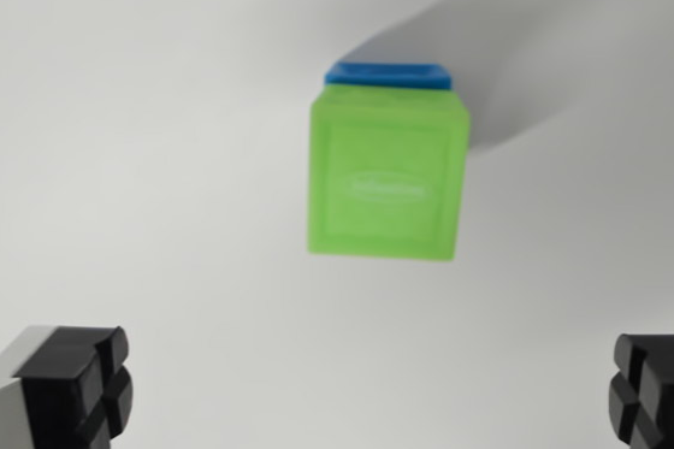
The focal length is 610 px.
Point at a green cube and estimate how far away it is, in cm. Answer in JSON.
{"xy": [389, 147], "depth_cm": 20.7}
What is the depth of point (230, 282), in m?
0.336
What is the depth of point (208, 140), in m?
0.314
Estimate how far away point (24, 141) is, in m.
0.314
